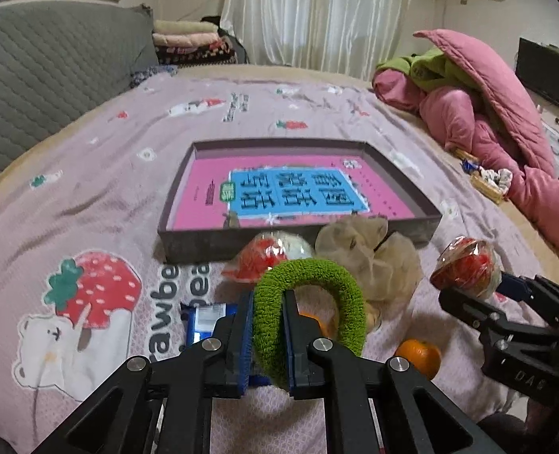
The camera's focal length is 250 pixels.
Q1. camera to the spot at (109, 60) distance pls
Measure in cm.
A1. 75.7 cm

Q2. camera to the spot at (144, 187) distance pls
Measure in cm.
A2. 30.0 cm

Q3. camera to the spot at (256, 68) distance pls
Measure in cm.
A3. 124.0 cm

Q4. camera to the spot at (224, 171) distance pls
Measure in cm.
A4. 34.6 cm

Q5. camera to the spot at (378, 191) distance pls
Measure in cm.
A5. 32.4 cm

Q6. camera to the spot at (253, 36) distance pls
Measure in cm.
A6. 201.5 cm

